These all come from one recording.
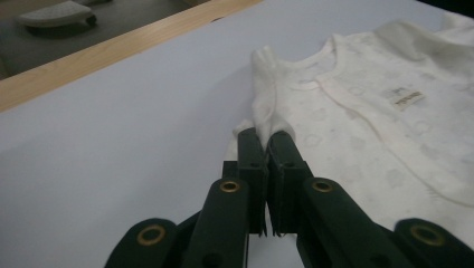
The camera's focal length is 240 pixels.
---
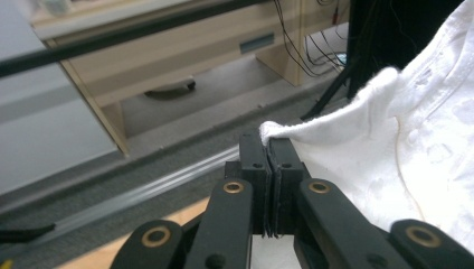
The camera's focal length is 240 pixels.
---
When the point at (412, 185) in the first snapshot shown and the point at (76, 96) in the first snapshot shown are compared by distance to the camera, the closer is the point at (412, 185) in the first snapshot shown.
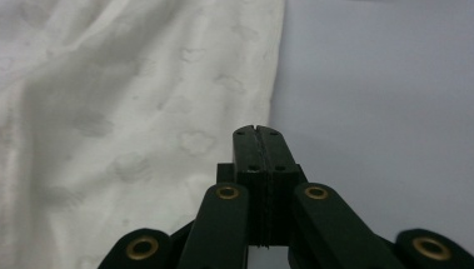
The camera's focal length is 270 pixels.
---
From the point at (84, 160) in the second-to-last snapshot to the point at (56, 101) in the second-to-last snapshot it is 358 mm.
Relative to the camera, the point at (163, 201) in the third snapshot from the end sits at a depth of 185 mm.
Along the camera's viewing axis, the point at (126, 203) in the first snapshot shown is 184 mm out.
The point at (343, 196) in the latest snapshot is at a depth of 117 mm.
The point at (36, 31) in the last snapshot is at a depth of 188 mm.
